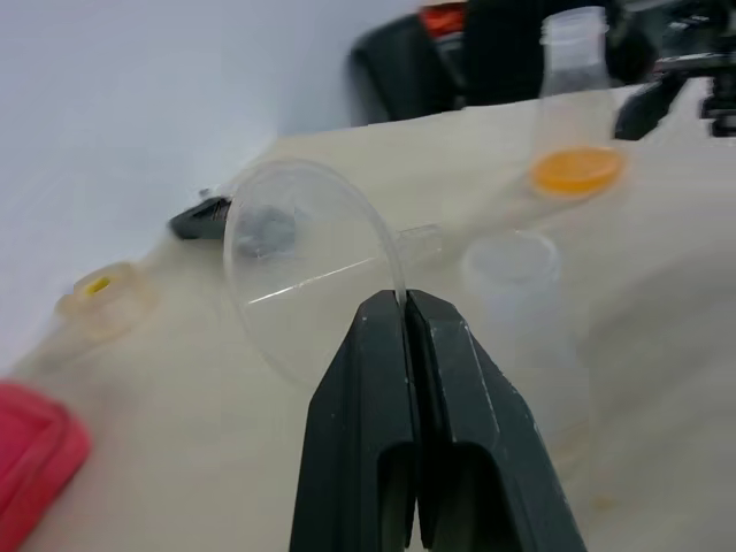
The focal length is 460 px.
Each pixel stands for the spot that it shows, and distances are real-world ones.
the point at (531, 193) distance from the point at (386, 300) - 483 millimetres
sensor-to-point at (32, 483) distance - 343 millimetres
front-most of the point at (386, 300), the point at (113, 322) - The point at (386, 300)
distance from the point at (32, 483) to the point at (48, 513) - 34 millimetres
